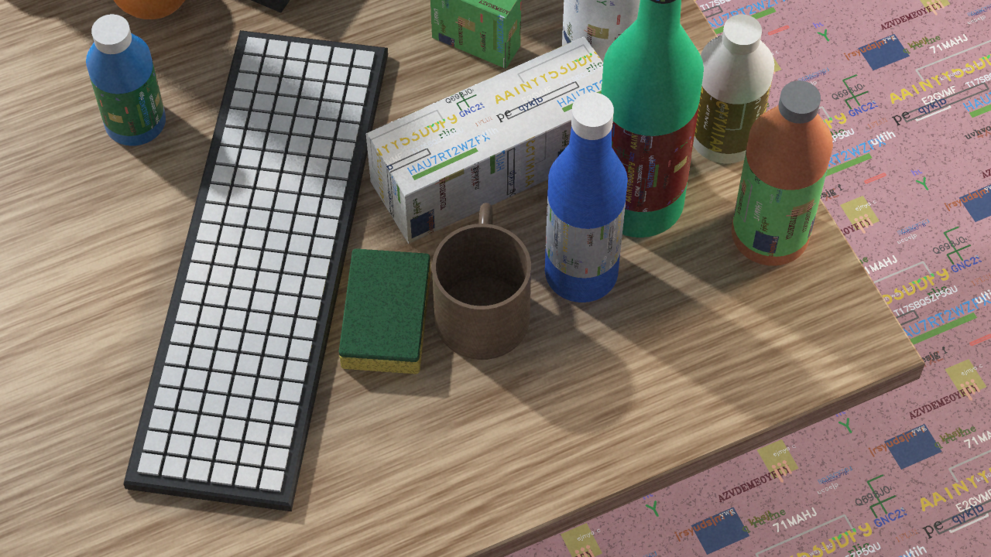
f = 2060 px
1. Depth of the bottle at x=585, y=206 from the viewer? (in cm)
154 cm
2. how far apart the bottle at x=585, y=206 and the sponge at x=385, y=311
(in cm)
20 cm
3. What depth would a depth sensor at the camera report for the sponge at x=385, y=311? (in cm)
163 cm
